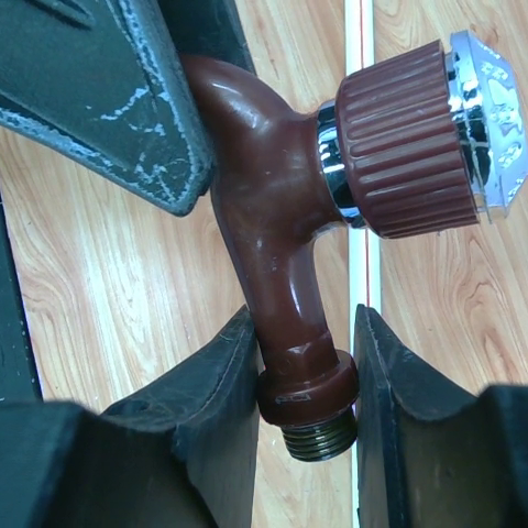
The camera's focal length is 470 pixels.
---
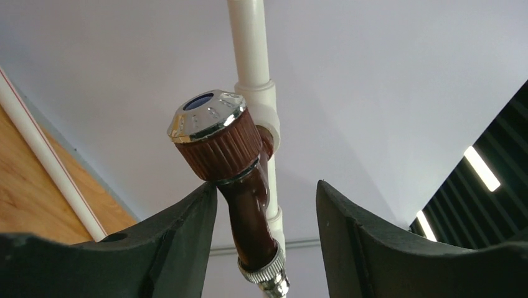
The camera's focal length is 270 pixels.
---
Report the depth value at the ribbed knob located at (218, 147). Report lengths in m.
0.111 m.
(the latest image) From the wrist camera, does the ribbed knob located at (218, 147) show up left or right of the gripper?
Left.
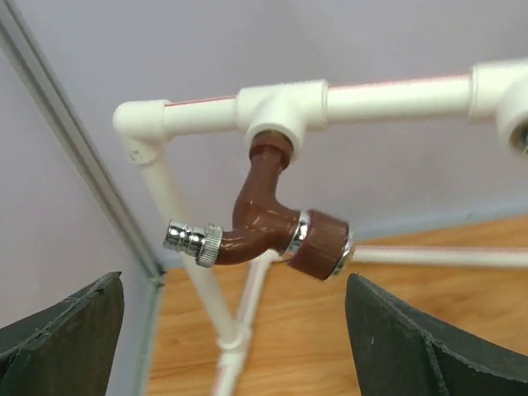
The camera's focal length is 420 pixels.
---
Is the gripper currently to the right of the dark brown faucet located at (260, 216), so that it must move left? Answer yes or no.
No.
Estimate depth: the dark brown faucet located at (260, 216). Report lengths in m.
0.229 m.
